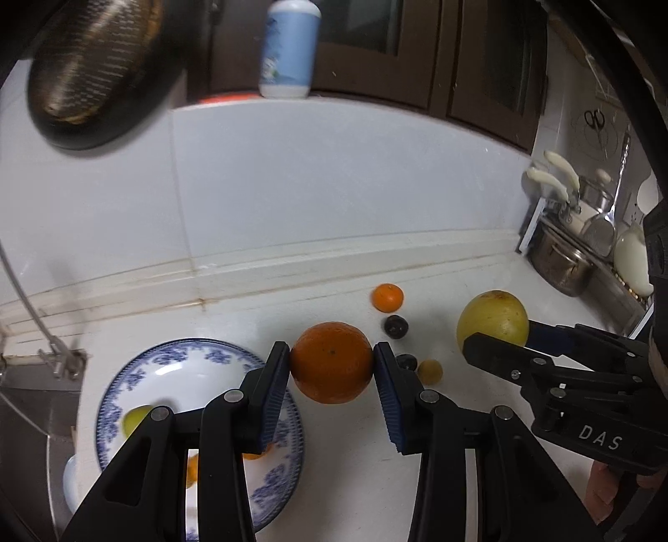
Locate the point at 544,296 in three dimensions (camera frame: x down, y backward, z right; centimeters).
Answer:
(2.9, -41.6, 46.2)

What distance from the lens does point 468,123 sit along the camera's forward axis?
1.205 ft

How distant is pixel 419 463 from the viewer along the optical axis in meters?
0.19

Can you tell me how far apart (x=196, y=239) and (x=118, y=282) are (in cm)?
13.5

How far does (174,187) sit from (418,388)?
0.953ft

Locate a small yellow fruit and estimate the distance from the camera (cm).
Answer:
[430, 370], 24.8 cm

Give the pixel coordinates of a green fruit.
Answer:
(136,419)

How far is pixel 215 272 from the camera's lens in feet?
1.01

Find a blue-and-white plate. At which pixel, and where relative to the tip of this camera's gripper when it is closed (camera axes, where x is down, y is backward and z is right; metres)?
[209, 358], offset (0.047, -0.116, -0.130)

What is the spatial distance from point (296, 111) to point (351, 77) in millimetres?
128

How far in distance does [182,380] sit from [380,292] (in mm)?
263

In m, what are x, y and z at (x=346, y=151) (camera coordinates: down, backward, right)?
(-0.158, -0.279, 0.018)

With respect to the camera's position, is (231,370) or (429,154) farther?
(429,154)

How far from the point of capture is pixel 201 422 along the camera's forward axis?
2.53 inches

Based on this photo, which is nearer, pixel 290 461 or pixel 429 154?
pixel 290 461

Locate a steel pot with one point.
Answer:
[559,257]

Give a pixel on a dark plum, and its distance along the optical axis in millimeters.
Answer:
(395, 325), 295 millimeters

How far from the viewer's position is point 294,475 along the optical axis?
0.536 ft

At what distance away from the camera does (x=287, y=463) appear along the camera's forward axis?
0.17m

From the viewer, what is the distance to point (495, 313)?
12.8 cm

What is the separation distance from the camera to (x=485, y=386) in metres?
0.26
